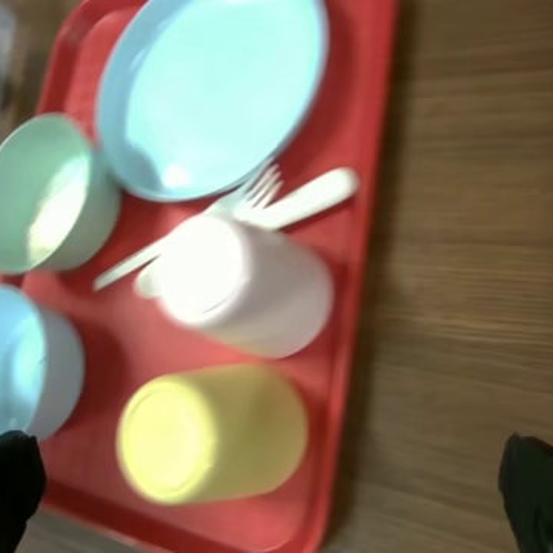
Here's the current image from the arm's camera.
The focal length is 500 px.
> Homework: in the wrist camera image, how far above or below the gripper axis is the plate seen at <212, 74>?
up: 2.1 inches
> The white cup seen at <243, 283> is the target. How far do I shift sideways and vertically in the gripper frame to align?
left: 0.5 inches; down: 1.0 inches
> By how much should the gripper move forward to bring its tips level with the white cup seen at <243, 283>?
5.1 inches
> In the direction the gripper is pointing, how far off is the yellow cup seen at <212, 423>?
3.9 inches
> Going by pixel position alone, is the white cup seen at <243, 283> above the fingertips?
yes
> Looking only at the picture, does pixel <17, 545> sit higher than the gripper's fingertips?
no
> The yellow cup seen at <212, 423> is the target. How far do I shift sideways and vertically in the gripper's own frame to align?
left: 1.0 inches; down: 3.0 inches
